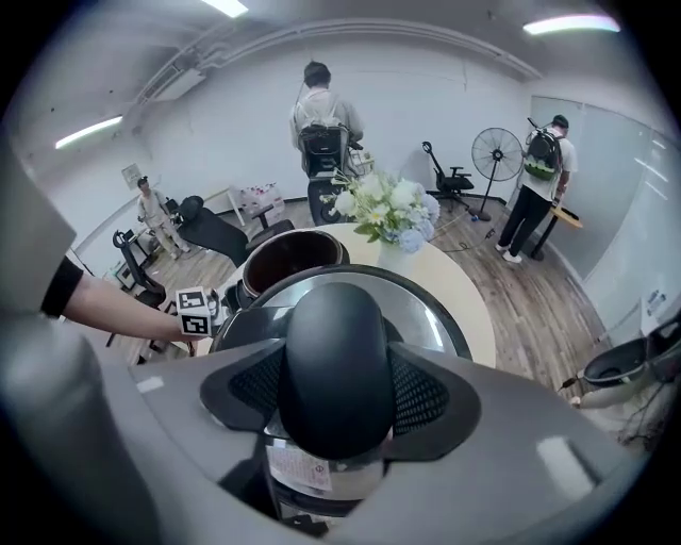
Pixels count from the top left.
The surface at (397,170) has a depth from the camera of 8.5 ft.
The range from the camera to the surface at (204,218) is 3.6 ft.
By my estimate, the surface at (407,177) is 8.7 ft from the camera.
